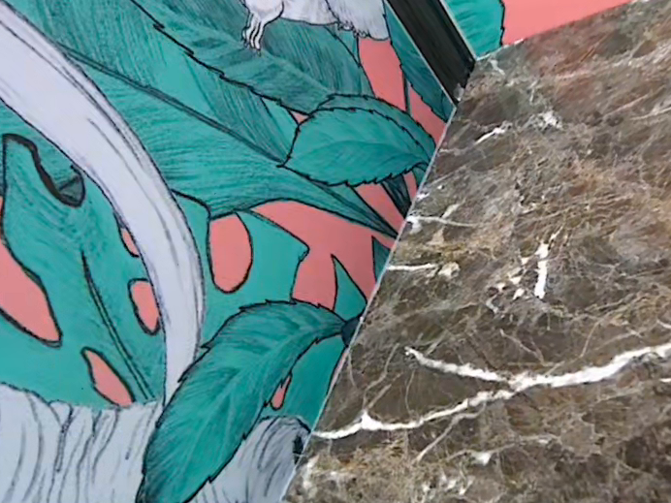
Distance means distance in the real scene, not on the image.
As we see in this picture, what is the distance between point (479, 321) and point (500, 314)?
0.046 ft

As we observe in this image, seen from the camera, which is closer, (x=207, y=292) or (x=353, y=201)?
(x=207, y=292)

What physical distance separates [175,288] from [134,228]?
4.0cm

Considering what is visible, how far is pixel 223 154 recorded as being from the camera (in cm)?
46.3

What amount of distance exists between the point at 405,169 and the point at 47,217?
293 millimetres

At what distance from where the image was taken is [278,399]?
18.43 inches

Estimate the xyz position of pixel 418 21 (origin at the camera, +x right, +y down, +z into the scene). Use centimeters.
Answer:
(8.0, -19.7, 60.8)

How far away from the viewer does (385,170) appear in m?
0.570

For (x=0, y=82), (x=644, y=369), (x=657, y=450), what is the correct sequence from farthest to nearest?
(x=0, y=82)
(x=644, y=369)
(x=657, y=450)

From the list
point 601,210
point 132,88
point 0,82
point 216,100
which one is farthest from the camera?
point 216,100

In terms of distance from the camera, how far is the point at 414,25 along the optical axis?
61.0 cm

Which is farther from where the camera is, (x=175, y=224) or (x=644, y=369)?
(x=175, y=224)

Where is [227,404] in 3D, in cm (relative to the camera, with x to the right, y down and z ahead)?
(-6.3, 9.2, 44.2)

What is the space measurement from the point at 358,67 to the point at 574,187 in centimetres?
24.2

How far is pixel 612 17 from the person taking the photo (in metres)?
0.477

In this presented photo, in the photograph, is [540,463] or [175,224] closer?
[540,463]

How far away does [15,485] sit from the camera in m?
0.361

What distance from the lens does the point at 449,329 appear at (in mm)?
379

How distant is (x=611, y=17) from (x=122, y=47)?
13.30 inches

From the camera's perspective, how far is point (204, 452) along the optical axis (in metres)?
0.429

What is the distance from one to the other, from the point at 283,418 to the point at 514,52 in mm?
330

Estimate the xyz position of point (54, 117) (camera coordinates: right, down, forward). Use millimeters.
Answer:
(-140, -65, 396)

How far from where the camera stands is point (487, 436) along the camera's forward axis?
312 millimetres
